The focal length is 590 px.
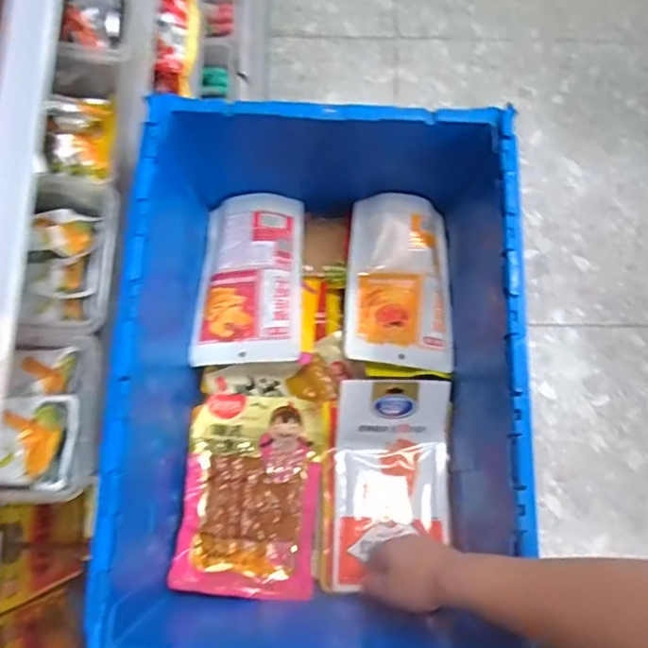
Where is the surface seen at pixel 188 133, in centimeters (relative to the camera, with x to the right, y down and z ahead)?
(-17.3, -24.3, 74.9)

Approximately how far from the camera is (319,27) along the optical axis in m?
1.510

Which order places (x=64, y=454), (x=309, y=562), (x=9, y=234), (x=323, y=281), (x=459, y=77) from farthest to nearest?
1. (x=459, y=77)
2. (x=323, y=281)
3. (x=309, y=562)
4. (x=64, y=454)
5. (x=9, y=234)

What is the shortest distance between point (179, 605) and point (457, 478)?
1.194 ft

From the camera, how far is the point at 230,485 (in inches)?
29.30

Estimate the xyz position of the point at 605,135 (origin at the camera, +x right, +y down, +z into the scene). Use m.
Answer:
(0.688, -0.460, 1.432)

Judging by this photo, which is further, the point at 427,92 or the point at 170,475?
the point at 427,92

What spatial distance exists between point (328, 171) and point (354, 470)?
404mm

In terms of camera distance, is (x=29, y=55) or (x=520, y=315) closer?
(x=29, y=55)

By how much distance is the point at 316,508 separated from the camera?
29.28 inches

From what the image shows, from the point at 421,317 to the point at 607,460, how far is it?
2.536ft

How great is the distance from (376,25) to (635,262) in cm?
86.7

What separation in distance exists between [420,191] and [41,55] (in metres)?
0.473

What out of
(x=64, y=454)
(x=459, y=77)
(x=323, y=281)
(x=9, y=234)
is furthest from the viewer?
(x=459, y=77)

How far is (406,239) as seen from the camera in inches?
30.88

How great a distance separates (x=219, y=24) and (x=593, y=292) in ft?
3.426

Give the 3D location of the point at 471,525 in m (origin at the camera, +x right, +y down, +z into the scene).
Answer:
(0.177, 0.242, 0.704)

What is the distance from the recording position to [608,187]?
1.398 meters

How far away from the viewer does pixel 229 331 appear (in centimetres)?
76.9

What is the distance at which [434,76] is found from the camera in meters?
1.496

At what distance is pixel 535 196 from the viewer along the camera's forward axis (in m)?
1.390

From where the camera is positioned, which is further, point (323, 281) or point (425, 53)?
point (425, 53)

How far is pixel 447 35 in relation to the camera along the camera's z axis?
5.156ft
